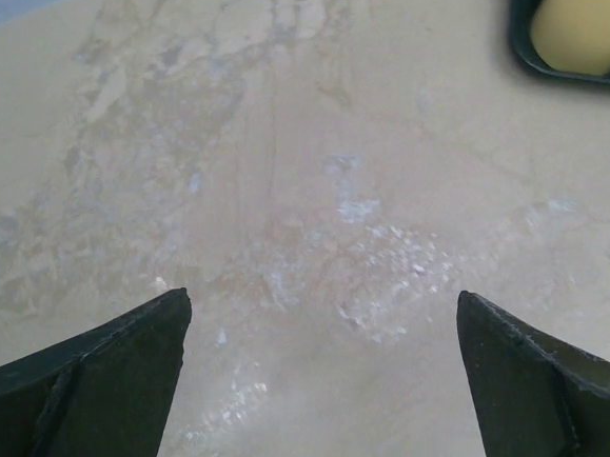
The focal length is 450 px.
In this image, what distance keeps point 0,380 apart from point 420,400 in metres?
0.277

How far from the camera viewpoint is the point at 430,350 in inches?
12.39

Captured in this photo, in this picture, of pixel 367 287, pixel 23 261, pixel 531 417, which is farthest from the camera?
pixel 23 261

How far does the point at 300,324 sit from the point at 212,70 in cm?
21.8

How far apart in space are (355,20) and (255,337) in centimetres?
27.3

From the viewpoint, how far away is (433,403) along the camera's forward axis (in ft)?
1.005

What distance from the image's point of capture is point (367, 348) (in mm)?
318

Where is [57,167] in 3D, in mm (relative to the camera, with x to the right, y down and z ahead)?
(-190, -47, 366)

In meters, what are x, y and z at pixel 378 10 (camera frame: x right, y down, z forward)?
(0.064, -0.189, 0.384)

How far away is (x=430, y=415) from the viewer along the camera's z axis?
304 mm

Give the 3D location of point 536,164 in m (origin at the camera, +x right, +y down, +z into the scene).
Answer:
(0.184, -0.050, 0.342)

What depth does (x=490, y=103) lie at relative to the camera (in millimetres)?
357

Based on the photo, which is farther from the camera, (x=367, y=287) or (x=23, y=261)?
(x=23, y=261)

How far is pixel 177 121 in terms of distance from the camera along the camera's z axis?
14.54 inches

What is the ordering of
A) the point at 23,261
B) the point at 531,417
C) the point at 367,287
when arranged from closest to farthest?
1. the point at 531,417
2. the point at 367,287
3. the point at 23,261

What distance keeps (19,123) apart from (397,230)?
309 mm

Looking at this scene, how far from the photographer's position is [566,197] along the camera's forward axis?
33.4 centimetres

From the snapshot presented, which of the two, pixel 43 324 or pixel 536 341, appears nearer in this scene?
pixel 536 341

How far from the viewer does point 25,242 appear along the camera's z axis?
0.353 meters

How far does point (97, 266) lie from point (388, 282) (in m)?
0.213

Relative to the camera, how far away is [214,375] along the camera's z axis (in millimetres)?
321

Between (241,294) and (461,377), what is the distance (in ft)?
0.549
